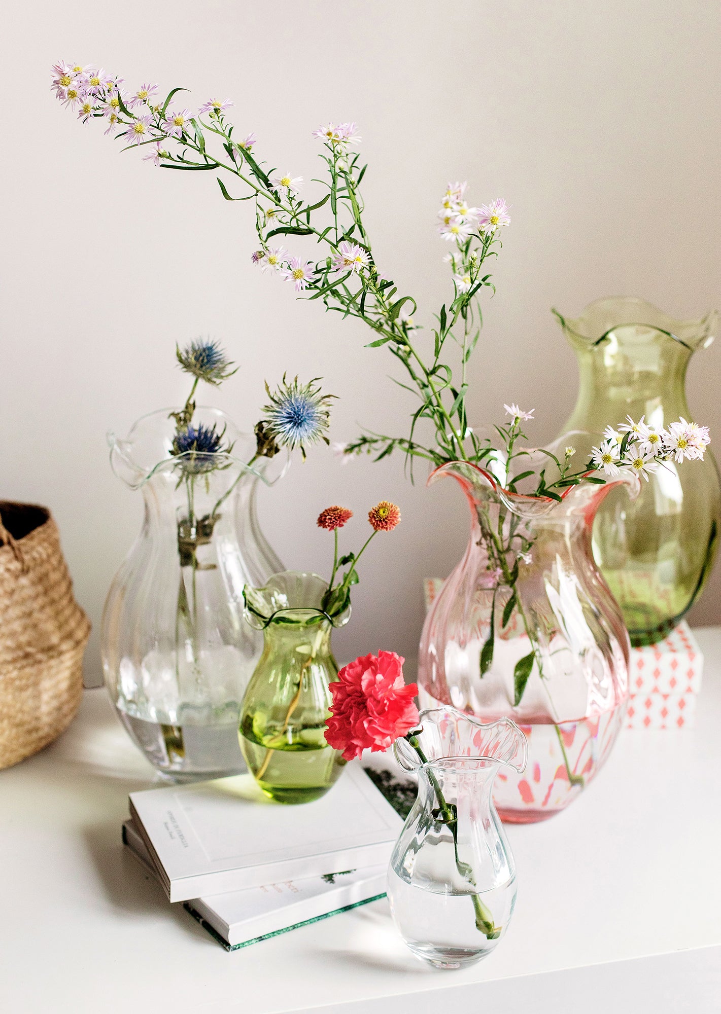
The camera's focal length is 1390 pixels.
I'm trying to figure out if the pink carnation located at (371, 704) or the spot at pixel (92, 780) is closer to the camera. Which?

the pink carnation located at (371, 704)

For this image, determine the depth of the pink diamond patterned box located at (651, 676). Roughly is fine.

984 millimetres

Camera distance of the white book cover located at (260, 833)? Roughly is fine.

805 millimetres

Which sits closer to the camera, the green glass vase located at (290, 688) or the spot at pixel (710, 65), in this frame?

the green glass vase located at (290, 688)

